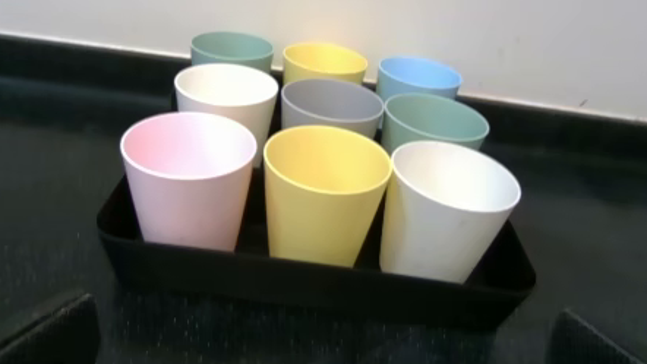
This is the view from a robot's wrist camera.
The segment joining the surface at (556, 81) and the surface at (480, 336) has a length of 0.33 metres.
Seen from the camera, the tray at (309, 296) lies at a depth of 0.28 metres.
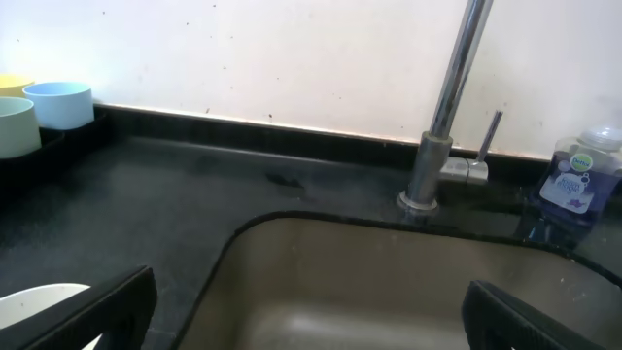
The segment joining the surface at (348, 278) and the soap bottle at (583, 180) has a length of 0.32 metres.
Seen from the camera, the soap bottle at (583, 180) lies at a depth of 0.40 metres.
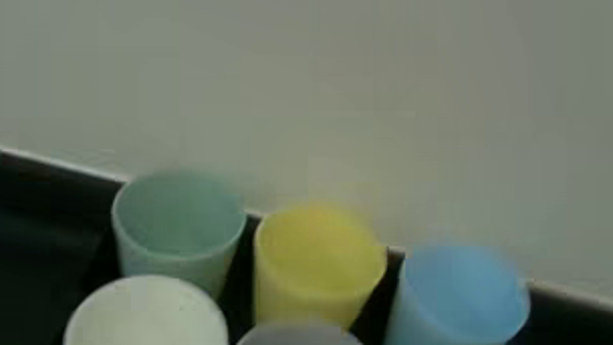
The segment joining the surface at (587, 231) and the surface at (232, 17) has a length of 0.26 metres.
Seen from the camera, the surface at (587, 231) lies at a depth of 0.43 metres.
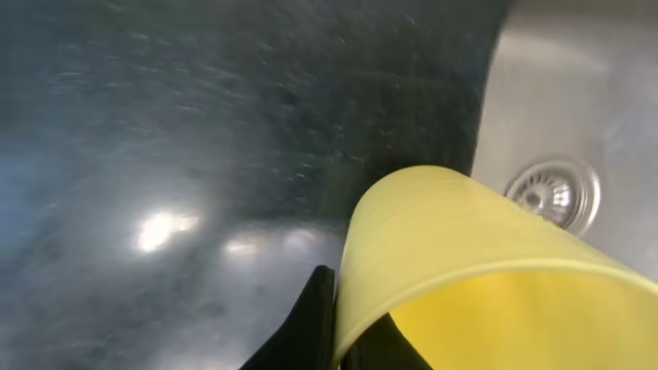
The segment joining the surface at (170, 164) and the pale yellow plastic cup at (483, 267) has a length of 0.13 metres.
Seen from the camera, the pale yellow plastic cup at (483, 267) lies at a depth of 0.06 metres.
